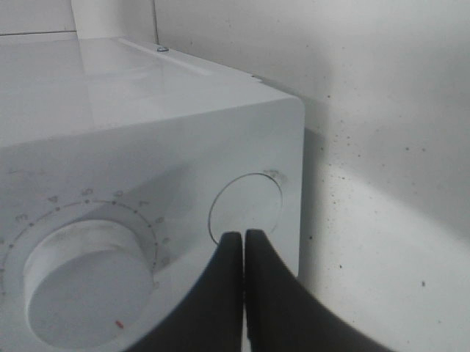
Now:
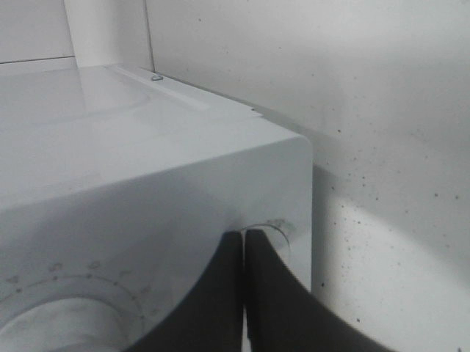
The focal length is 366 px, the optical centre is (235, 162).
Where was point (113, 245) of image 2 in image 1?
[135, 178]
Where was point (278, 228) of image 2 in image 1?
[273, 178]
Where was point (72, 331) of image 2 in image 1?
[101, 242]
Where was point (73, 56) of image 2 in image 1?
[75, 30]
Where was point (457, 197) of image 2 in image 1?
[423, 149]
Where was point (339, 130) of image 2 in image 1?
[329, 96]
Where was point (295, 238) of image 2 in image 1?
[287, 189]
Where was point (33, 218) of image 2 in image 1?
[72, 148]
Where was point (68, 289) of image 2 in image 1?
[97, 212]
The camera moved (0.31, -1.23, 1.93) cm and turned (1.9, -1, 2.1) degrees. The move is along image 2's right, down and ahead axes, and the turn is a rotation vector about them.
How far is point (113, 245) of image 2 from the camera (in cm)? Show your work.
Same point in image 1: (135, 178)
Lens distortion: small
Corrected for the turn = (135, 178) rotated by (-1.9, 1, -2.1) degrees = (142, 194)
Disparity in y = 194 - 245 = -51 px
Pixels from centre = 194 - 162 = 32 px
Depth = (focal length * move down - pixels from centre * move ahead) / disparity = (366 * (-1.23) - 32 * 1.93) / (-51) = (-450.18 - 61.76) / (-51) = -511.94 / (-51) = 10.0 cm
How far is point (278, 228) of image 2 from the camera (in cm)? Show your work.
Same point in image 1: (273, 178)
Lens distortion: small
Corrected for the turn = (273, 178) rotated by (-1.9, 1, -2.1) degrees = (280, 189)
Disparity in y = 189 - 228 = -39 px
Pixels from centre = 189 - 162 = 27 px
Depth = (focal length * move down - pixels from centre * move ahead) / disparity = (366 * (-1.23) - 27 * 1.93) / (-39) = (-450.18 - 52.11) / (-39) = -502.29 / (-39) = 12.9 cm
